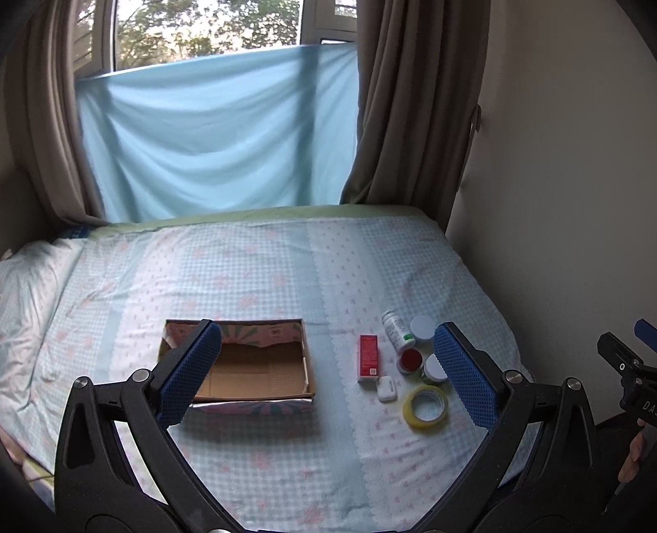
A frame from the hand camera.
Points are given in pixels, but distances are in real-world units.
The straight-line distance between the spot at x=361, y=252 and the spot at x=129, y=315 is 73.8 cm.
In camera coordinates, the spot at x=284, y=165 has a depth of 104.4 cm.
The distance from the spot at x=133, y=165 to the spot at x=269, y=159 is 66.2 cm.
The z-distance from the camera to the spot at x=311, y=210 is 93.7 cm.
The spot at x=133, y=165 has a depth from the camera of 85.2 cm.
The depth of the spot at x=269, y=159 minus the depth of the spot at x=129, y=315 comes out to 47.2 cm.
The spot at x=361, y=252 lies at roughly 79.1 cm from the camera.
The camera is separated from the spot at x=274, y=263 by 73.6 cm.
